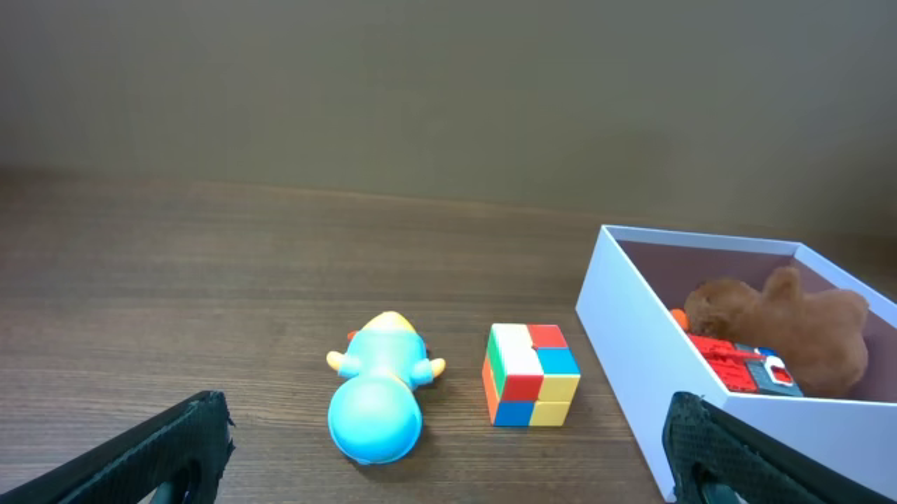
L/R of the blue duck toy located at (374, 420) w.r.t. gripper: Left.
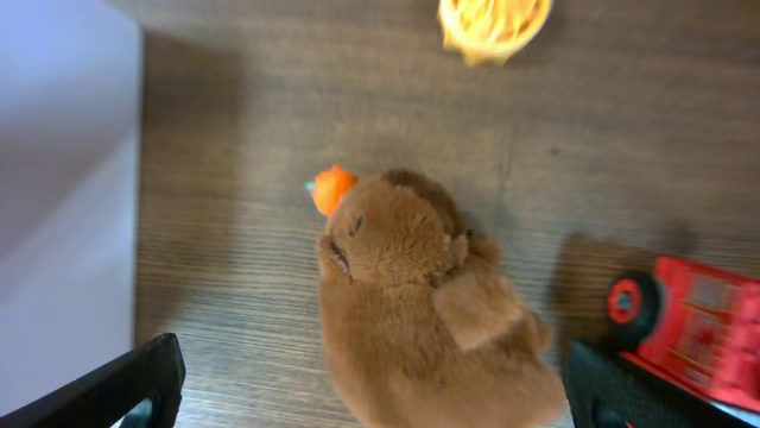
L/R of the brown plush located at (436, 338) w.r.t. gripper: Right.
